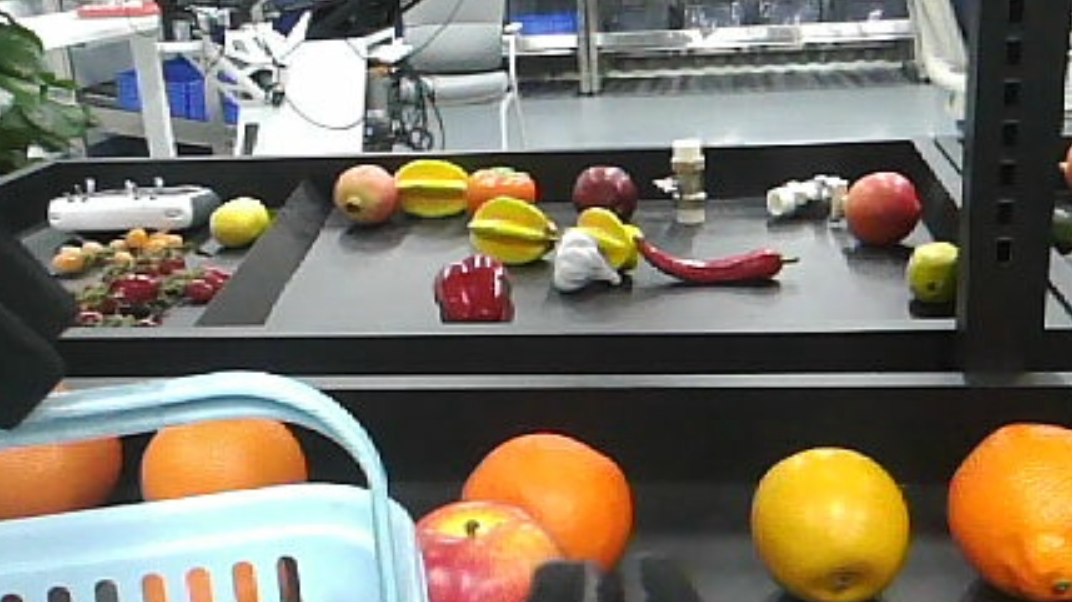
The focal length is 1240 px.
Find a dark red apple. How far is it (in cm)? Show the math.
Location: (600, 186)
Opposite edges: (575, 182), (638, 197)
Size in pixels = √((638 − 575)² + (197 − 182)²) = 65 px
Physical size ≈ 7.6 cm
Distance from the camera = focal length × physical size / size in pixels = 1240 × 7.6 / 65 = 145.0 cm
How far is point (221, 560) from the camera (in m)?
0.478
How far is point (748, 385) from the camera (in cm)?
80.3
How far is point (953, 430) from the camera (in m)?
0.795
